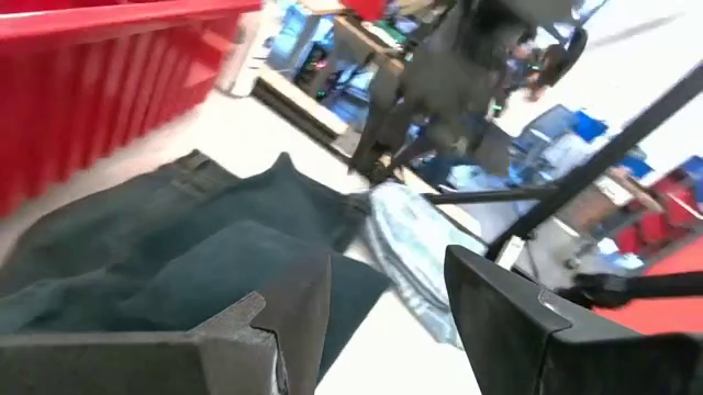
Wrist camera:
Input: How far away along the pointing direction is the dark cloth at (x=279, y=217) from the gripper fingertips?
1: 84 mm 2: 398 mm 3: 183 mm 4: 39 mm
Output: 2
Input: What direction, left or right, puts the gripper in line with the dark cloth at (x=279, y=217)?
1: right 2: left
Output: 2
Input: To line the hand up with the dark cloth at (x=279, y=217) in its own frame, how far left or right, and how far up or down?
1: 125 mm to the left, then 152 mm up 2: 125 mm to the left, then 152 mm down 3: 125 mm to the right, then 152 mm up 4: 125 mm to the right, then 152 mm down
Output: 2
